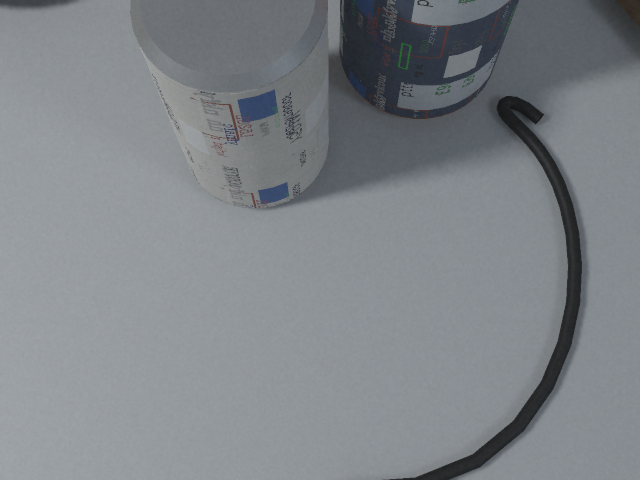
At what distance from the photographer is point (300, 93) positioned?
11.90 inches

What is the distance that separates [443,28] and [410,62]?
2.9 centimetres

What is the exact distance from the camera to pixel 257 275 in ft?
1.261

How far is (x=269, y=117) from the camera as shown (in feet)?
0.997

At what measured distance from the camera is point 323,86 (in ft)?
1.065

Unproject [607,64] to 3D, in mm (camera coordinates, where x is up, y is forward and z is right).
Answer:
(83, 413, 136)

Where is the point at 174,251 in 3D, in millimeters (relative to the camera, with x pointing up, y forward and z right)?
(-5, 388, -65)

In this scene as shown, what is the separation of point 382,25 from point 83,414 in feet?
0.663

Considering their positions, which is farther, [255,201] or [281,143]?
[255,201]

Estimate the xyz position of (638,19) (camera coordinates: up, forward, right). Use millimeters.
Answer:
(103, 405, 148)

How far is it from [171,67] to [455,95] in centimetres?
15.0

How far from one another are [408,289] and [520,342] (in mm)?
53

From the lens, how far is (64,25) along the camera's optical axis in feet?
1.386

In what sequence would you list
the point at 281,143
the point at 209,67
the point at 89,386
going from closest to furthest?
1. the point at 209,67
2. the point at 281,143
3. the point at 89,386

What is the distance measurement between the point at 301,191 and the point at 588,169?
5.18 inches

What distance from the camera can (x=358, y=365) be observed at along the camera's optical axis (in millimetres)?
372

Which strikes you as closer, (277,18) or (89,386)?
(277,18)

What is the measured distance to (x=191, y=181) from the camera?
1.305 ft

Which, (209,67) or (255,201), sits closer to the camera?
(209,67)

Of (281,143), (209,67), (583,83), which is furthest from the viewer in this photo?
(583,83)

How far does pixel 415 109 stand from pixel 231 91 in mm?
133

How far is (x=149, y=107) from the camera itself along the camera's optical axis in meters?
0.409

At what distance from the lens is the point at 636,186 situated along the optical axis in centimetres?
39.4
